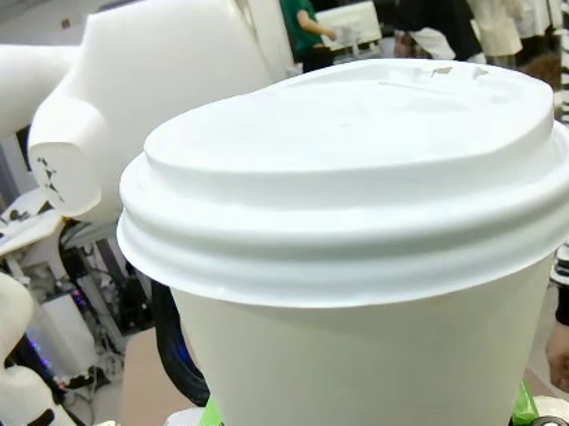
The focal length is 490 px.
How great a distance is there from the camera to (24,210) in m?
2.521

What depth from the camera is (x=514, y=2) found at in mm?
2904

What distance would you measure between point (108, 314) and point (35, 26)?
16.298ft

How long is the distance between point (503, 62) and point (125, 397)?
129.75 inches

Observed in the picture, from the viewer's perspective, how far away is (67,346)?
221.1cm

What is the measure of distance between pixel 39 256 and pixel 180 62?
2299 mm

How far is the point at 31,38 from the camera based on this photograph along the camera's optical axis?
545.3 cm

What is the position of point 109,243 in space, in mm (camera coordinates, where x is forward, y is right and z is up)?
(2277, -855, -138)

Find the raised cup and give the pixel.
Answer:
(361, 335)

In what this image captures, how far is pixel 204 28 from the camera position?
0.229m

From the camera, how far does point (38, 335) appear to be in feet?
7.119

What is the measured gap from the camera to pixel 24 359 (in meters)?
1.901

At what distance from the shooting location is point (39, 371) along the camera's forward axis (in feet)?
6.428

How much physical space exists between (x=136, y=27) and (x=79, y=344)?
2.349m

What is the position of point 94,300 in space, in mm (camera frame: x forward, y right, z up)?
(2180, -908, -403)
